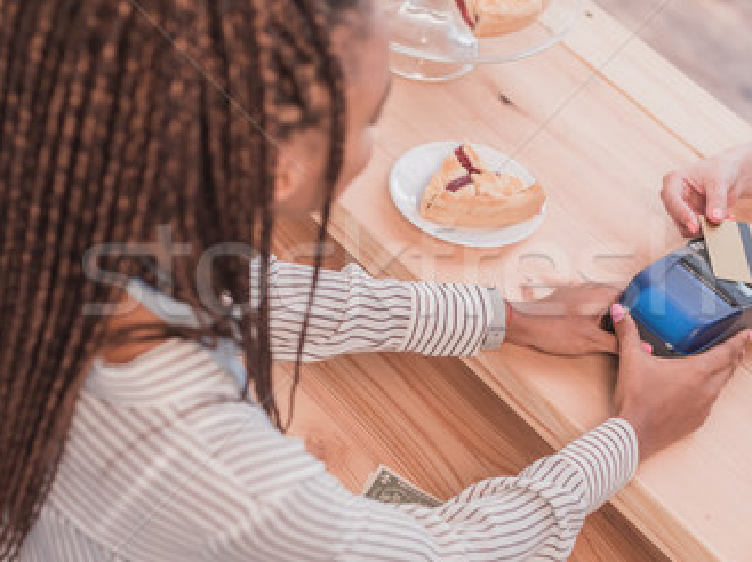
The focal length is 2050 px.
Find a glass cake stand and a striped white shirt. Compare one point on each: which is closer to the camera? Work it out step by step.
Glass cake stand: pixel (449, 33), depth ≈ 230.1 cm
Striped white shirt: pixel (206, 538), depth ≈ 163.8 cm
Compare the depths: 163.8 < 230.1
Closer to the camera: striped white shirt
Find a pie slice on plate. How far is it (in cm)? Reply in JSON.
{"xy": [478, 195], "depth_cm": 209.8}
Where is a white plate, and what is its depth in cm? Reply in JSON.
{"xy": [424, 172], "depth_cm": 215.7}
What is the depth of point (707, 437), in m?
1.982
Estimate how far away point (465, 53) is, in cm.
226.9
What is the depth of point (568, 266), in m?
2.112
